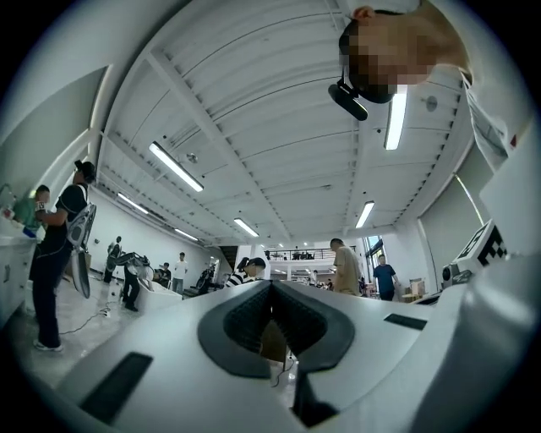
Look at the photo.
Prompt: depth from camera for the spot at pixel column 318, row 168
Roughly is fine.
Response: Maybe 206 cm.

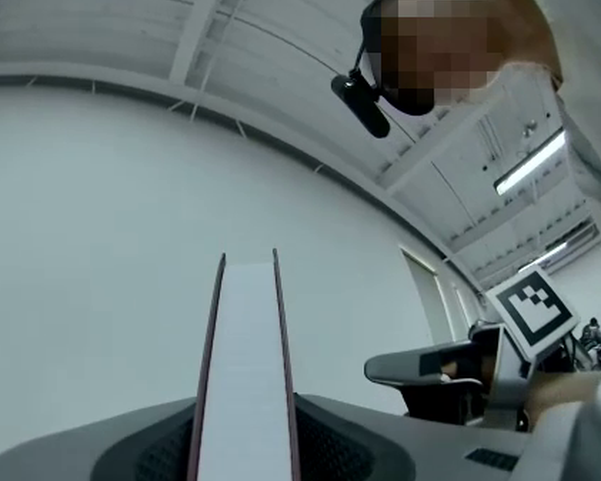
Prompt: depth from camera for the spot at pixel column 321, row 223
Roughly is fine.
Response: Maybe 141 cm.

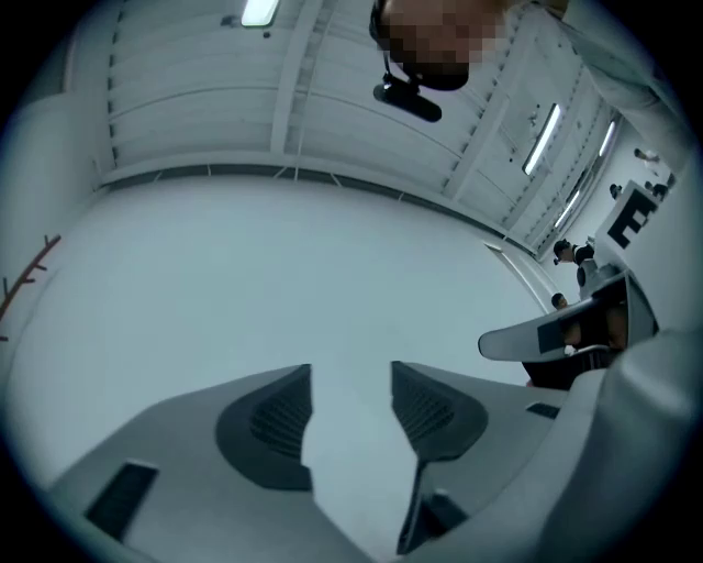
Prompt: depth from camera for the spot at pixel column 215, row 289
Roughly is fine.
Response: Maybe 42 cm.

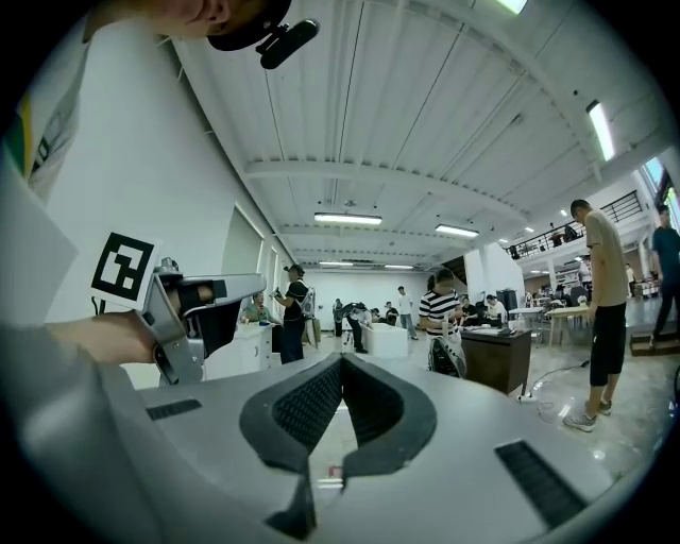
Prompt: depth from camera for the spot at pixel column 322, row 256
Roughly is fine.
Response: Maybe 500 cm.

